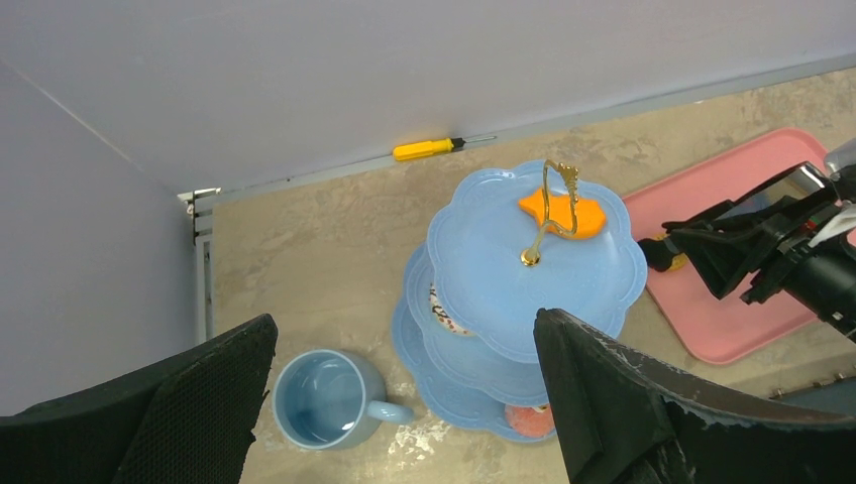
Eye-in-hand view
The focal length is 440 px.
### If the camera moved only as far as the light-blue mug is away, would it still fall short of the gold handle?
no

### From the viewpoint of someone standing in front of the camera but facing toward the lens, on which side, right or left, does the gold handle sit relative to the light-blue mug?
left

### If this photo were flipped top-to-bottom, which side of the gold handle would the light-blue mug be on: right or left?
left

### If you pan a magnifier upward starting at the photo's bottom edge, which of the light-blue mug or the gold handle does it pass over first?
the light-blue mug

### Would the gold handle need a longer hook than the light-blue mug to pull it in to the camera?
no

